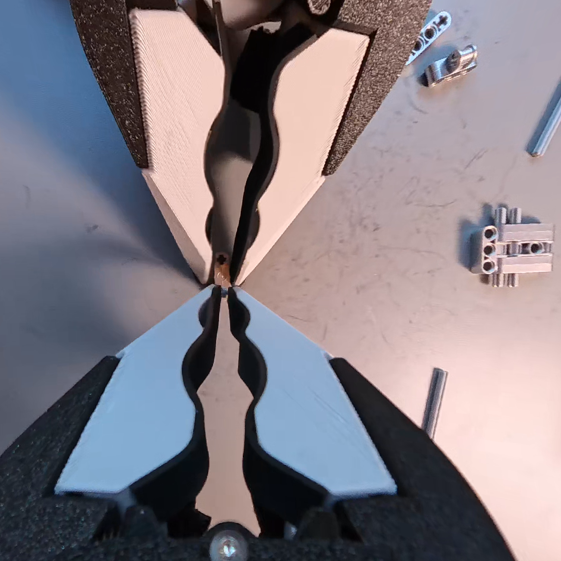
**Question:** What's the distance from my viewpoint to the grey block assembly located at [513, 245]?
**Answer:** 199 millimetres

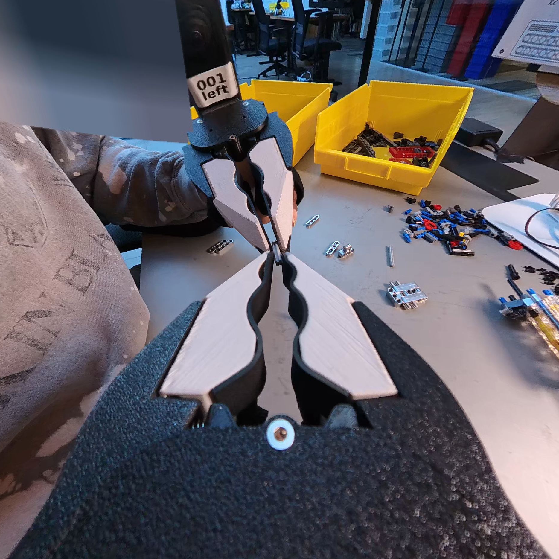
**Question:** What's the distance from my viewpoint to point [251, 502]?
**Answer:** 43 millimetres

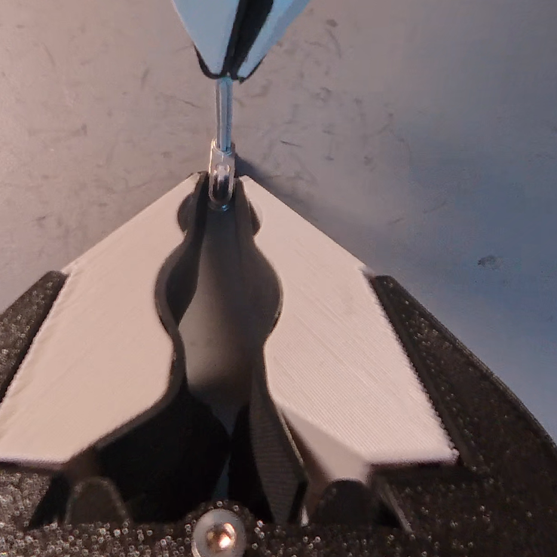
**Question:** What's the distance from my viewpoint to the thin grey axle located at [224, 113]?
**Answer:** 148 millimetres

